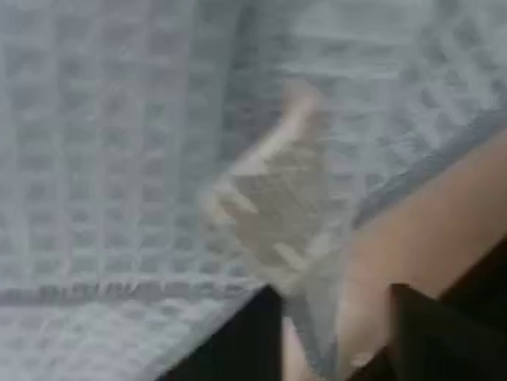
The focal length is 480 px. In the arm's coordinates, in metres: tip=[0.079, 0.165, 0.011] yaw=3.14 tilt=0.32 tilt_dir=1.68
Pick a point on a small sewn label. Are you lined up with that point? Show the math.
Small sewn label: at (275, 211)
Spot straight below the gripper: (342, 268)
Offset right in the image ≈ -0.016 m
Offset up in the image ≈ 0.017 m
Image right, in the arm's axes = (cos(yaw), sin(yaw)) = (cos(3.14), sin(3.14)) = (-1.000, 0.002)
Image up, in the arm's axes = (-sin(yaw), cos(yaw)) = (-0.002, -1.000)
Move = offset right · image right + offset up · image up = -0.016 · (-1.000, 0.002) + 0.017 · (-0.002, -1.000) = (0.016, -0.017) m
Target = tip + move = (0.079, 0.165) + (0.016, -0.017) = (0.095, 0.148) m
Length of the move = √(0.016² + (-0.017)²) = 0.023 m
Lined up (within 0.02 m)? 0.023 ≥ 0.02, so no
